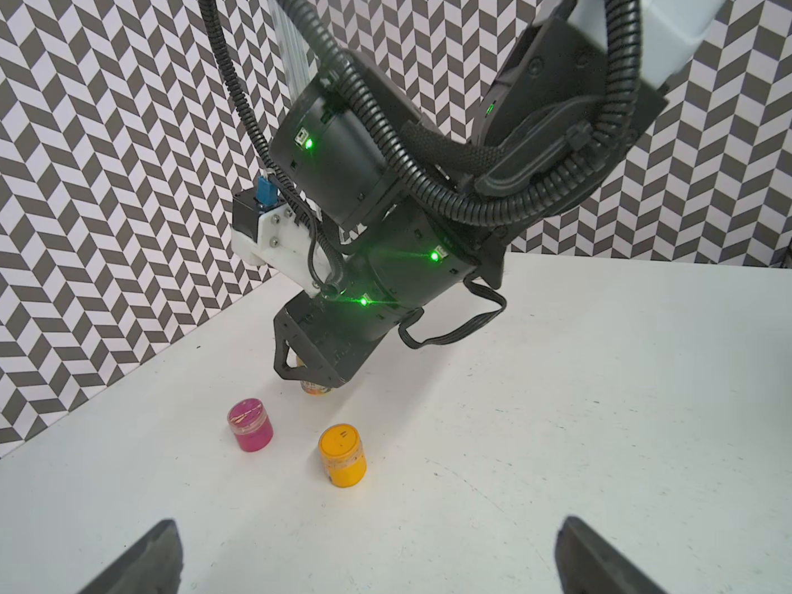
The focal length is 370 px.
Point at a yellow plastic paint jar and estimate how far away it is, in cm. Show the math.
Location: (341, 450)
Edge pixels: (322, 461), (362, 450)
Size in the image = √((362 − 322)² + (461 − 450)²) = 41 px
Physical size ≈ 3.2 cm
Distance = focal length × physical size / size in the image = 370 × 3.2 / 41 = 28.9 cm
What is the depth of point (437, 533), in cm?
25.9
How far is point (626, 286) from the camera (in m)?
0.463
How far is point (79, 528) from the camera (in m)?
0.321
